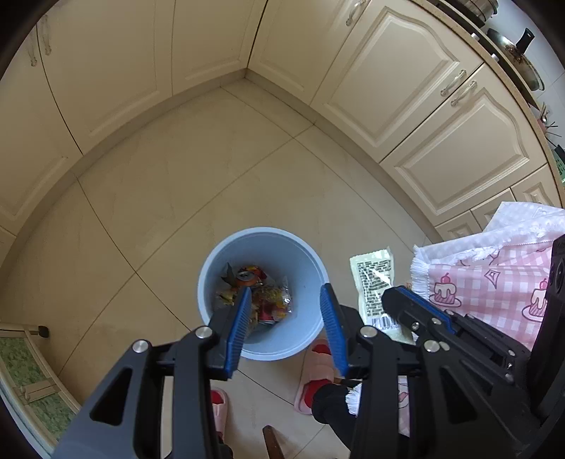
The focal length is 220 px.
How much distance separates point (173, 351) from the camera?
0.227 feet

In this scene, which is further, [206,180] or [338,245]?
[338,245]

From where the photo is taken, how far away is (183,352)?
0.065 m

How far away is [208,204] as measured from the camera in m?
0.662

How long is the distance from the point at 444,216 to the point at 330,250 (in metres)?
0.579

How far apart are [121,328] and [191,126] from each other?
0.767 meters

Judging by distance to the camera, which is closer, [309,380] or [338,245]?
[309,380]

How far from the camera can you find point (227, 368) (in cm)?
6.5

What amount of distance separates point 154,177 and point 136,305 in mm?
423

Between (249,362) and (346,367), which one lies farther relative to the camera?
(249,362)

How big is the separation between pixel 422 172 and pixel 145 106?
1.125 m

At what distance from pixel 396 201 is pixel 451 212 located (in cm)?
28.1

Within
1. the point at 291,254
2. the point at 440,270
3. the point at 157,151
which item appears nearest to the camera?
the point at 440,270

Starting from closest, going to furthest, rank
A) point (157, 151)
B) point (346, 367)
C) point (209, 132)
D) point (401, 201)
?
point (346, 367) → point (157, 151) → point (209, 132) → point (401, 201)

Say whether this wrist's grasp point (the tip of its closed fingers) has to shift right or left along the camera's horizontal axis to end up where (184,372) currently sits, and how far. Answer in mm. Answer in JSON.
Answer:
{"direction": "left", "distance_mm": 33}

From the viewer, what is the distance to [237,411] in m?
0.477

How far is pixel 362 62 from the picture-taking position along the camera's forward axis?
561 mm

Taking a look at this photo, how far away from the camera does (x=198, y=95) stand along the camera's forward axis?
0.799 metres

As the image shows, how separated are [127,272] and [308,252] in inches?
20.68

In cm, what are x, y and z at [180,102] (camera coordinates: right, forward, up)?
(-45.4, 74.4, 58.8)

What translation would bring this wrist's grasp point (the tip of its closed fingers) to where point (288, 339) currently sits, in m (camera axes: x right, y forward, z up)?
(0.008, 0.282, -0.178)

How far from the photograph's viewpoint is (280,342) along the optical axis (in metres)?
0.413

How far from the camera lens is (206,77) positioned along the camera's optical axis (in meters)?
0.727

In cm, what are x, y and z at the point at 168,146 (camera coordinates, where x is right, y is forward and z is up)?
(-43.6, 68.3, 33.8)

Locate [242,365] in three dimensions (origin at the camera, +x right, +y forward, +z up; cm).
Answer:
(-11.9, 53.5, -36.8)

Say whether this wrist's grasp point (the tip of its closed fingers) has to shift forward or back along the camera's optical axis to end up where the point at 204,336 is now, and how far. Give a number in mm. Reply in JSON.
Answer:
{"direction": "back", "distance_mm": 56}

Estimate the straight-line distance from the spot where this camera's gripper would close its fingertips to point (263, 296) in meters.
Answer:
0.438
